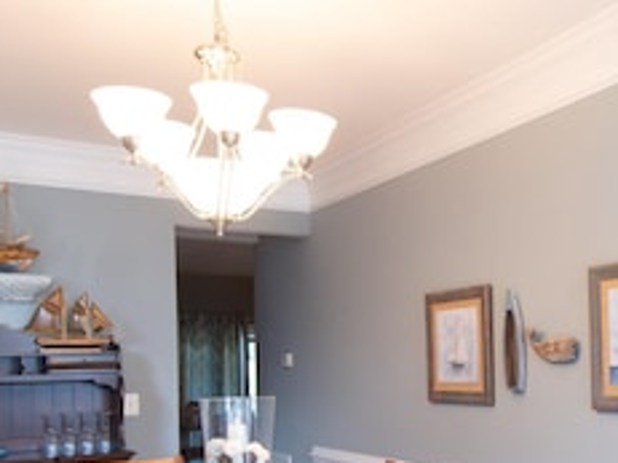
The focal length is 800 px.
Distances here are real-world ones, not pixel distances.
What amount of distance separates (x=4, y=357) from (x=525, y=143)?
260cm

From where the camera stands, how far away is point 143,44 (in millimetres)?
3142

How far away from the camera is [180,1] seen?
9.14 ft

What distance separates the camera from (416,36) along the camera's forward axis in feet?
9.69

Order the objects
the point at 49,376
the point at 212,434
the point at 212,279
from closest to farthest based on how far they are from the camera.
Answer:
the point at 212,434 < the point at 49,376 < the point at 212,279

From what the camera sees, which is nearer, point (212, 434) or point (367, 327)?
point (212, 434)

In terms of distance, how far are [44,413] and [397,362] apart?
177 cm

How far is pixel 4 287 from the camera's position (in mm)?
4274

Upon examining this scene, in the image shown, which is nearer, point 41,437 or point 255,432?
point 255,432

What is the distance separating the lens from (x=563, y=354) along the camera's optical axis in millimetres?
2778

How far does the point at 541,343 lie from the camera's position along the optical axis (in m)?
2.92

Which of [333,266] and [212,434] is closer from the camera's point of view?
[212,434]

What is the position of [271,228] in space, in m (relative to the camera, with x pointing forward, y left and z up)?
(4.93, 0.18, 0.00)

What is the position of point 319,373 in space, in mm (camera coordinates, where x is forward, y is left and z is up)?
(4822, -80, -854)

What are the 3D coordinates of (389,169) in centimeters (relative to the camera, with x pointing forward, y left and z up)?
(414, -43, 30)

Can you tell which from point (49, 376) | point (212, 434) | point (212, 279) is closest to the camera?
point (212, 434)

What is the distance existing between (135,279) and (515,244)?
7.43 ft

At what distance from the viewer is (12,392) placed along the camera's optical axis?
427 cm

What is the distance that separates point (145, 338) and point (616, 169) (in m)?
2.83

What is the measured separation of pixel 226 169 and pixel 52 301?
2432 mm

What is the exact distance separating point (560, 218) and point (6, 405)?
2884 mm

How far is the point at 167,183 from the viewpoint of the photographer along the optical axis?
2.35 m

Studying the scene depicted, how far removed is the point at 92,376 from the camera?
4.14 metres
